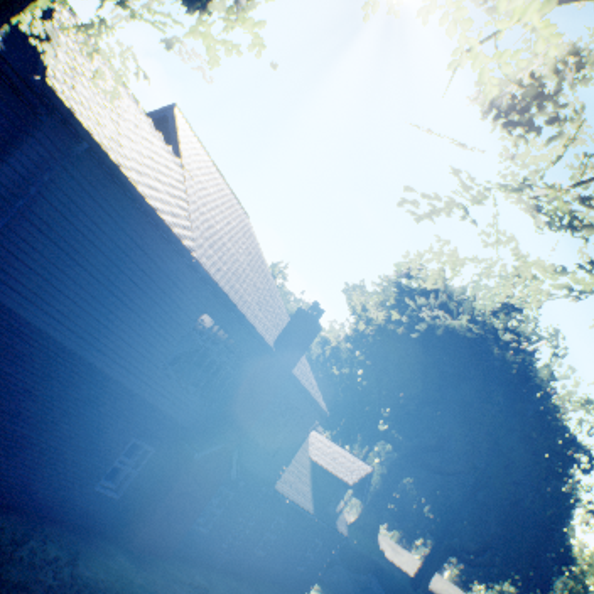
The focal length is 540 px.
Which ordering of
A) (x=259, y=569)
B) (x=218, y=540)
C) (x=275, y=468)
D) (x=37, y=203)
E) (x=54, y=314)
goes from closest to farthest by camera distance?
(x=37, y=203), (x=54, y=314), (x=218, y=540), (x=275, y=468), (x=259, y=569)

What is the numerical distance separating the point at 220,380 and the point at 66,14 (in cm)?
1935

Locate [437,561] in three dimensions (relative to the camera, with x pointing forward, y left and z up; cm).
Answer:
(6498, -1732, -3242)

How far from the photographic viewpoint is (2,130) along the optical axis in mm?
9893

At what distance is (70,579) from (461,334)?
41277 mm

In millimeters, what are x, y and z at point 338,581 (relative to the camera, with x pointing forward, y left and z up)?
(36372, -2869, -19480)

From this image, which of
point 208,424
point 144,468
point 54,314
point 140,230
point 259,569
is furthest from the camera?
point 259,569

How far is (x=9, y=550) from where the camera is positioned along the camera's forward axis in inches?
394

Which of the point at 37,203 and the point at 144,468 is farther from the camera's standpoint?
the point at 144,468

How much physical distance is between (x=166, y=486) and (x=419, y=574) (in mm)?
32216

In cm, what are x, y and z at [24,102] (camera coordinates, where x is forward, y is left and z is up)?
(960, 474, 338)

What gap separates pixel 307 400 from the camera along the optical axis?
20298 millimetres

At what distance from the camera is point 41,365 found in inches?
453

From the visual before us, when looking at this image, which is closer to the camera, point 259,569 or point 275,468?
point 275,468

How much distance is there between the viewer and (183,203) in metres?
14.2

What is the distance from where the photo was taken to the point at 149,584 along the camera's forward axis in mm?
13409

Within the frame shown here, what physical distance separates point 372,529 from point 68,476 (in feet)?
155

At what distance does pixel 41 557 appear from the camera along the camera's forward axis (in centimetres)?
1055

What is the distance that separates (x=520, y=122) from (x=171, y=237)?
28.5 ft

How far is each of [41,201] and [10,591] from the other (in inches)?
271

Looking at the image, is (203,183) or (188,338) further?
(188,338)

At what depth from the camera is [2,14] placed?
5.46 feet

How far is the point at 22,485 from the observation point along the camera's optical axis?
1220cm
